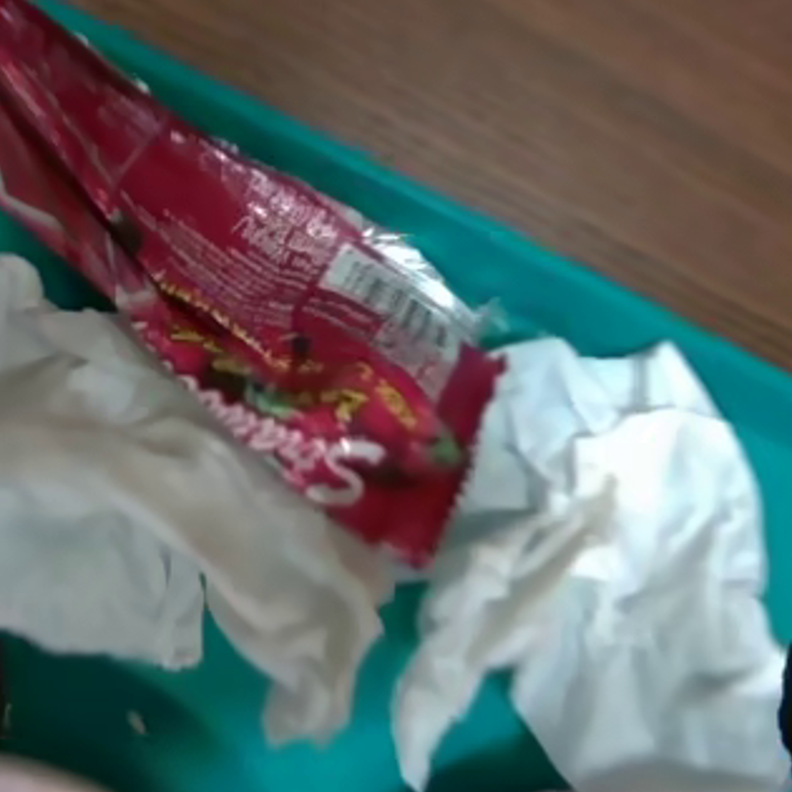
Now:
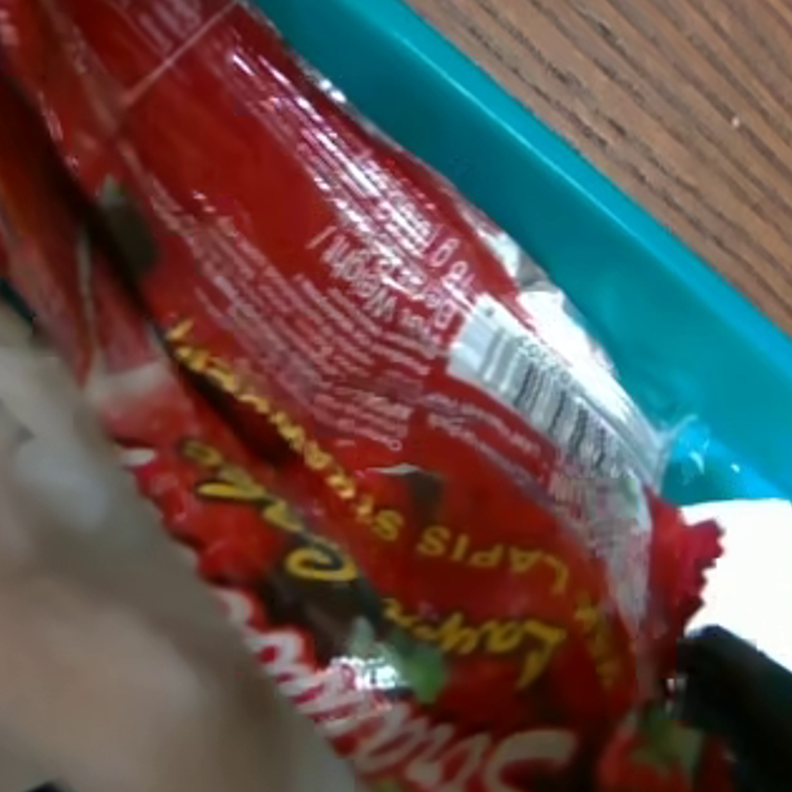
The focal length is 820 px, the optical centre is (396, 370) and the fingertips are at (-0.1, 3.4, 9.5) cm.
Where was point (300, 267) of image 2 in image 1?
[229, 242]
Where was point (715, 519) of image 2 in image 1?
[506, 352]
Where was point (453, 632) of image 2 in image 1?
[304, 396]
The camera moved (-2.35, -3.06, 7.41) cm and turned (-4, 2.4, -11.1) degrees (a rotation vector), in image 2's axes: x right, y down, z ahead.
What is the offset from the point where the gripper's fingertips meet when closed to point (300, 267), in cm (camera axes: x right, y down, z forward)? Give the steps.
Same point in image 1: (229, 242)
Lens distortion: small
With the camera's turn undone = (229, 242) rotated by (4, -2.4, 11.1) degrees = (224, 147)
Parallax in y = 147 − 267 = -120 px
Pixels from centre = 147 − 370 = -223 px
Depth = (focal length × move down − pixels from centre × move ahead) ÷ parallax = (820 × (-3.06) − (-223) × 7.41) ÷ (-120) = (-2509.2 − (-1652.43)) ÷ (-120) = -856.77 ÷ (-120) = 7.1 cm
Right of the camera = (x − centre x) × depth ÷ focal length = (300 − 396) × 7.1 ÷ 820 = -0.8 cm
Down from the camera = (y − centre y) × depth ÷ focal length = (267 − 370) × 7.1 ÷ 820 = -0.9 cm
Offset = (right, down, depth) − fingertips = (-0.8, -0.9, 7.1) − (-0.1, 3.4, 9.5) = (-0.7, -4.3, -2.4) cm
Is that point where the fingertips would close? no
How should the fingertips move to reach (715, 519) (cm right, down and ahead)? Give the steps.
Same point in image 1: (506, 352)
Lens distortion: small
With the camera's turn undone = (506, 352) rotated by (4, -2.4, 11.1) degrees = (479, 313)
Parallax in x = 479 − 715 = -236 px
Pixels from centre = 479 − 396 = 83 px
Depth = (focal length × move right − pixels from centre × move ahead) ÷ parallax = (820 × (-2.35) − 83 × 7.41) ÷ (-236) = (-1927 − 615.03) ÷ (-236) = -2542.03 ÷ (-236) = 10.8 cm
Right of the camera = (x − centre x) × depth ÷ focal length = (715 − 396) × 10.8 ÷ 820 = 4.2 cm
Down from the camera = (y − centre y) × depth ÷ focal length = (519 − 370) × 10.8 ÷ 820 = 2.0 cm
Offset = (right, down, depth) − fingertips = (4.2, 2.0, 10.8) − (-0.1, 3.4, 9.5) = (4.3, -1.4, 1.3) cm
Is that point where the fingertips would close? no
